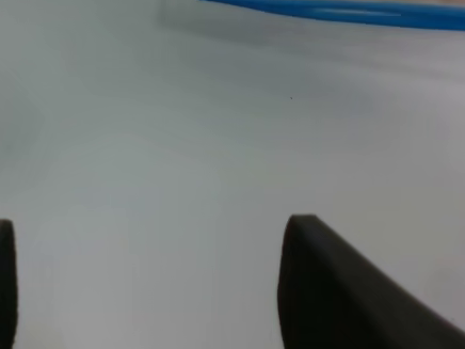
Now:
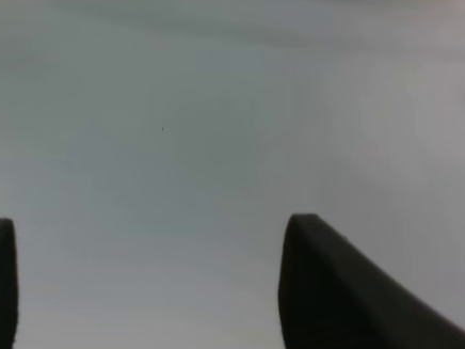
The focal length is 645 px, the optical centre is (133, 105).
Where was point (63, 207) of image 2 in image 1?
[52, 55]
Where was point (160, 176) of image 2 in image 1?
[130, 41]
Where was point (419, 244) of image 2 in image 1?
[325, 97]
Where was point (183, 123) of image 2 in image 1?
[151, 10]
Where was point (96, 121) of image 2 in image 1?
[83, 3]
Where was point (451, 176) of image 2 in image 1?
[355, 57]
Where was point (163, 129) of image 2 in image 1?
[135, 13]
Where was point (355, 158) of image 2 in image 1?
[282, 41]
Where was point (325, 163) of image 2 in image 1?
[259, 42]
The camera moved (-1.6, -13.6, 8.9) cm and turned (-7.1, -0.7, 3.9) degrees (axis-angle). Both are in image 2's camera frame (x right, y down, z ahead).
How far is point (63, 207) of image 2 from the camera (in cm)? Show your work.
In image 1: (52, 55)
Lens distortion: small
With the camera's turn undone = (52, 55) rotated by (7.1, 0.7, -3.9) degrees = (53, -21)
Disparity in y = -21 - 207 = -228 px
Pixels from centre = -21 - 105 = -126 px
Depth = (focal length * move down - pixels from centre * move ahead) / disparity = (645 * (-13.6) - (-126) * 8.9) / (-228) = (-8772 - (-1121.4)) / (-228) = -7650.6 / (-228) = 33.6 cm
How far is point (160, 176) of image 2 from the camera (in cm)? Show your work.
In image 1: (130, 41)
Lens distortion: small
With the camera's turn undone = (130, 41) rotated by (7.1, 0.7, -3.9) degrees = (131, -41)
Disparity in y = -41 - 176 = -217 px
Pixels from centre = -41 - 105 = -146 px
Depth = (focal length * move down - pixels from centre * move ahead) / disparity = (645 * (-13.6) - (-146) * 8.9) / (-217) = (-8772 - (-1299.4)) / (-217) = -7472.6 / (-217) = 34.4 cm
